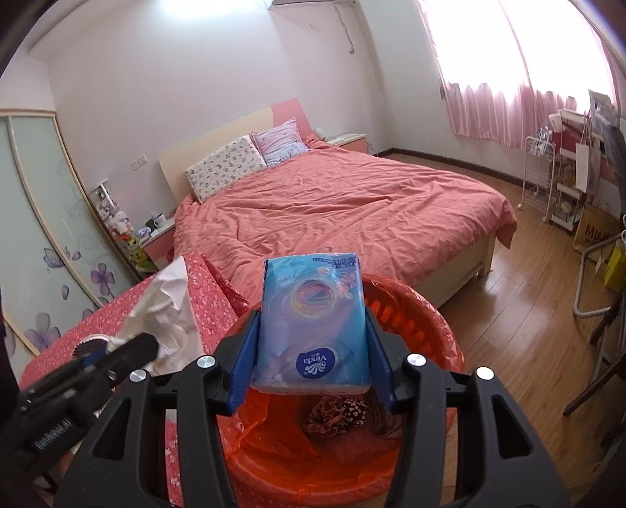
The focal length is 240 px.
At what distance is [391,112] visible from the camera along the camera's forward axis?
93.51 inches

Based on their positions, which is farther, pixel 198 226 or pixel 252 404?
pixel 198 226

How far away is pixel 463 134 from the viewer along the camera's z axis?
1.68 metres

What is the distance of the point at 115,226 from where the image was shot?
1.66 meters

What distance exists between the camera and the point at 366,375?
0.09m

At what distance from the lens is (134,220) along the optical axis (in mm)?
1872

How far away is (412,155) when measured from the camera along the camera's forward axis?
2478mm

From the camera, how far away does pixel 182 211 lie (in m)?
1.70

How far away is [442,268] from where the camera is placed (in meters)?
0.77

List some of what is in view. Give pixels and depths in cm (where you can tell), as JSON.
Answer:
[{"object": "dark patterned scrap", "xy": [337, 414], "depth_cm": 34.4}, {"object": "paper", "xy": [168, 309], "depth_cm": 11.9}, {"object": "floor", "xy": [528, 332]}, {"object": "blue tissue pack", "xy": [313, 313], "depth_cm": 10.2}]

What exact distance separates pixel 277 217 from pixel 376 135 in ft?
7.05

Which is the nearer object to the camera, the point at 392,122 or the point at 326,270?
the point at 326,270

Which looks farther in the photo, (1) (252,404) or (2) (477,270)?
(2) (477,270)

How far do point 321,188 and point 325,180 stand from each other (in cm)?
10.1

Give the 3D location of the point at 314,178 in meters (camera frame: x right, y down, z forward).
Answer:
(0.015, -0.456, 1.400)

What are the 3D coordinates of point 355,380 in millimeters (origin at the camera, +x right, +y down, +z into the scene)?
(17, 50, 86)

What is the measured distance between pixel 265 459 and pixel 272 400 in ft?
0.37

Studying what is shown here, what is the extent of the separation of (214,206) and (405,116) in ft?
7.29
